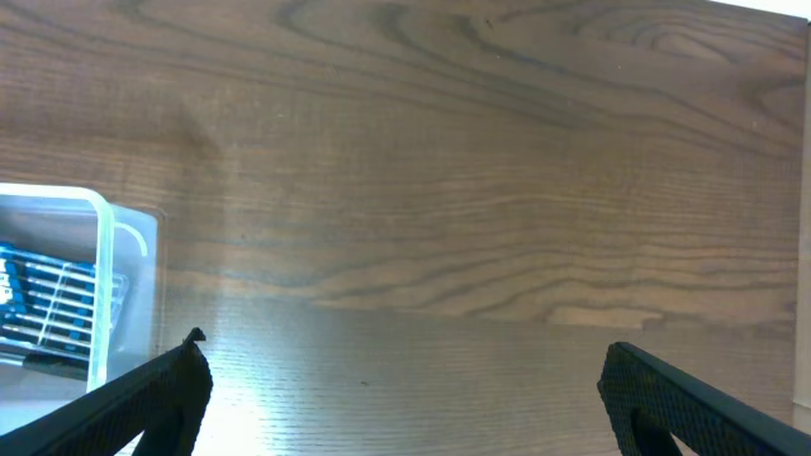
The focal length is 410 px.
The distance from the fingertips to the container at (63, 223) is 37.8 cm.
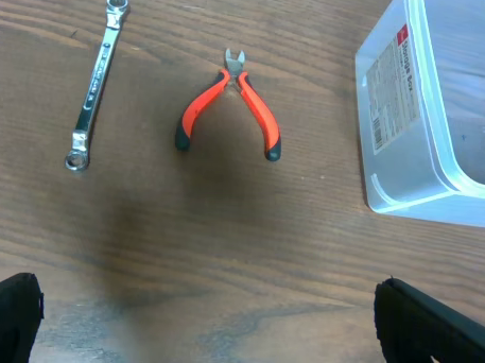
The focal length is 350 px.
The distance from the fingertips to the container at (451, 56) is 38.0 cm.
